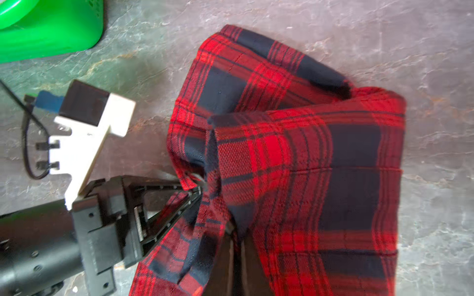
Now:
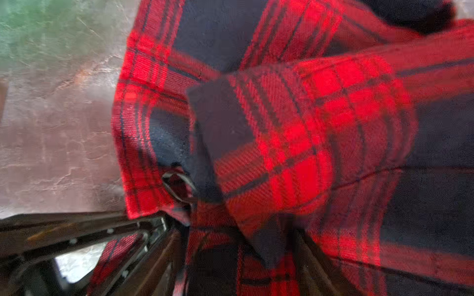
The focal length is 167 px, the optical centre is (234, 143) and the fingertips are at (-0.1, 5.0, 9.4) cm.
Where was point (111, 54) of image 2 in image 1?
[155, 114]
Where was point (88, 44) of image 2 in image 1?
[142, 108]
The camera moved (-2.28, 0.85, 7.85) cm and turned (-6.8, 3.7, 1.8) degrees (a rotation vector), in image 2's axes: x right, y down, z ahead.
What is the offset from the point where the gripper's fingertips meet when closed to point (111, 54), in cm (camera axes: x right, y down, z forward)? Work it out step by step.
In image 1: (155, 114)
Lens distortion: small
Without the rotation = (155, 114) rotated by (6.8, -3.7, -1.8) degrees = (138, 95)
Parallax in y = 95 - 54 = 41 px
Pixels from centre = 95 - 143 = -48 px
Depth = (focal length * move down - pixels from centre * move ahead) / parallax = (167 * 0.85 - (-48) * 7.85) / 41 = (141.95 - (-376.8)) / 41 = 518.75 / 41 = 12.7 cm
Right of the camera ~ -9.4 cm
Down from the camera ~ -6.4 cm
From the fingertips = (right, down, depth) - fingertips = (-9.4, -6.4, 12.7) - (-0.1, 5.0, 9.4) = (-9.3, -11.4, 3.3) cm
Between the fingers? no
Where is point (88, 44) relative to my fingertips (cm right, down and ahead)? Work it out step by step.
In image 1: (142, 108)
Lens distortion: small
Without the rotation = (142, 108) rotated by (6.8, -3.7, -1.8) degrees = (123, 88)
Parallax in y = 88 - 44 = 44 px
Pixels from centre = 88 - 143 = -55 px
Depth = (focal length * move down - pixels from centre * move ahead) / parallax = (167 * 0.85 - (-55) * 7.85) / 44 = (141.95 - (-431.75)) / 44 = 573.7 / 44 = 13.0 cm
Right of the camera ~ -11.4 cm
Down from the camera ~ -7.3 cm
From the fingertips = (right, down, depth) - fingertips = (-11.4, -7.3, 13.0) - (-0.1, 5.0, 9.4) = (-11.3, -12.3, 3.6) cm
Between the fingers? no
